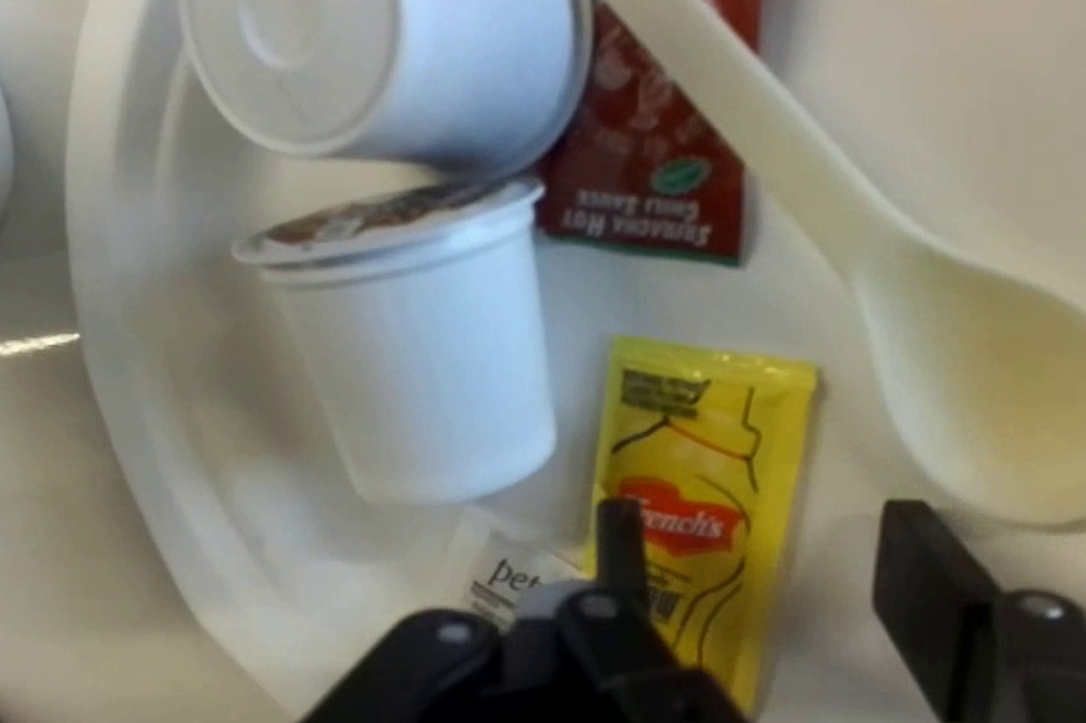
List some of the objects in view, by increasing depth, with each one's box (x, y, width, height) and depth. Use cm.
yellow mustard packet: [595, 336, 223, 377], 17.7 cm
small white packet: [444, 508, 139, 120], 19.1 cm

